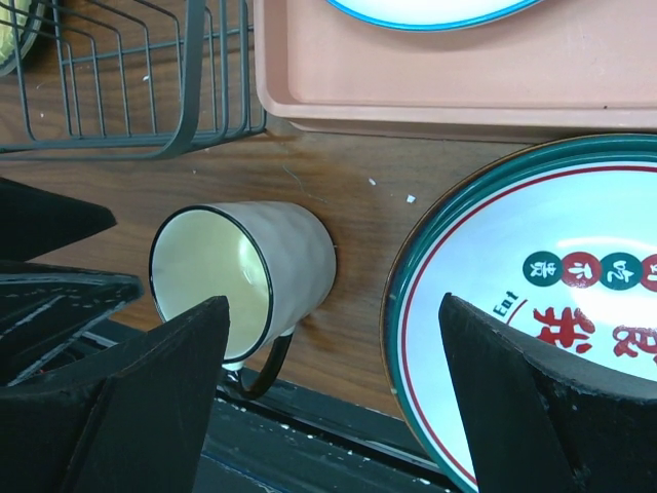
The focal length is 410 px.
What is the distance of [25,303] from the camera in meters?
0.18

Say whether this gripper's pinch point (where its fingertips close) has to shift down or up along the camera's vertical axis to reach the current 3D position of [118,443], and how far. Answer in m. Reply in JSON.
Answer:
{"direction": "down", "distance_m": 0.017}

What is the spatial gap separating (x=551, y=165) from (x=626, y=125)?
3.2cm

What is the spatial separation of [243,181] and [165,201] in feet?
0.28

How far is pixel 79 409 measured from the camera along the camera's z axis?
6.2cm

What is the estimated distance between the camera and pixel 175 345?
98 millimetres

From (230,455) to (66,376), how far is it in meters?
0.33

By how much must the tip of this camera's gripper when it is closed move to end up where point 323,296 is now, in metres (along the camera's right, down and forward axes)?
(-0.007, 0.012, 0.127)

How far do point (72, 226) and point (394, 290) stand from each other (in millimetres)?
202

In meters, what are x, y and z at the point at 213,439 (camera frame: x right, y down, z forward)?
(-0.113, 0.169, 0.365)

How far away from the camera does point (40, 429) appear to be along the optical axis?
0.06 metres

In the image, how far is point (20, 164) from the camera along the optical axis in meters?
0.42

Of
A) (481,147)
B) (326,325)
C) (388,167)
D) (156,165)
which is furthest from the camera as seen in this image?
(156,165)

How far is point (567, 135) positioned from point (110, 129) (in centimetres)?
35.5

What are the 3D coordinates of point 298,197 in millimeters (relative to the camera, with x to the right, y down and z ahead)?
(-27, -39, 285)

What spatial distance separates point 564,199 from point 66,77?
0.42 meters

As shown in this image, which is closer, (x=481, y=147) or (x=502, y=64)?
(x=502, y=64)

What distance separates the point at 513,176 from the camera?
0.19m

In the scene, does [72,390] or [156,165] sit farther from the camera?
[156,165]

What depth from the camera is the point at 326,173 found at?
0.27m

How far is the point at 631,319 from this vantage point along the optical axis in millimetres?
190

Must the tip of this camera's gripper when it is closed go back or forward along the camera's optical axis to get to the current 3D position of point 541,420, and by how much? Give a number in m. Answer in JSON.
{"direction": "back", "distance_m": 0.075}

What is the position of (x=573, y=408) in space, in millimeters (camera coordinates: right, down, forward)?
(38, 25, 65)

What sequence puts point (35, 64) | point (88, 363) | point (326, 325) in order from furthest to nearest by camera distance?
point (35, 64) > point (326, 325) > point (88, 363)

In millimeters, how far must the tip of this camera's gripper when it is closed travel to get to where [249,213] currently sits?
93

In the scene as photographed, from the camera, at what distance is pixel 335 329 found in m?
0.29

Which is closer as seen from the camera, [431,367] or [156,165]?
[431,367]
